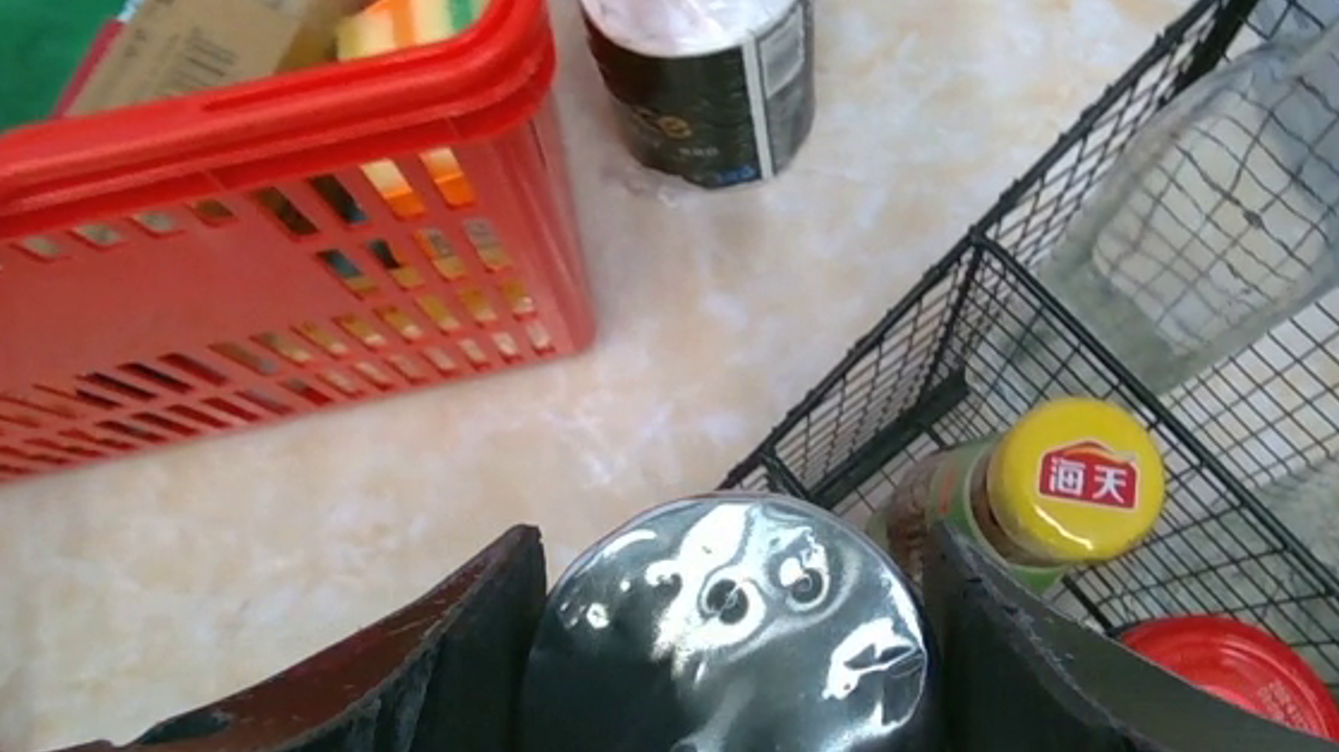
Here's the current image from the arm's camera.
Q1. Which direction, right or left, would a robot push the yellow bottle cap @ (1079, 472) to get it to the red basket @ (209, 274)?
A) left
B) right
A1. A) left

Q2. Would the yellow bottle cap @ (1079, 472) turn out narrow enough for fingers spreading to 3 inches?
A) Yes
B) No
A2. A) Yes

Q3. Toward the red basket @ (209, 274): does the yellow bottle cap @ (1079, 472) go closer to the camera or farther from the camera?
A) closer
B) farther
A3. B) farther

Q4. In the frame, which way do you look from the red basket @ (209, 274) to find the yellow bottle cap @ (1079, 472): down or up?
A) down
B) up
A4. A) down

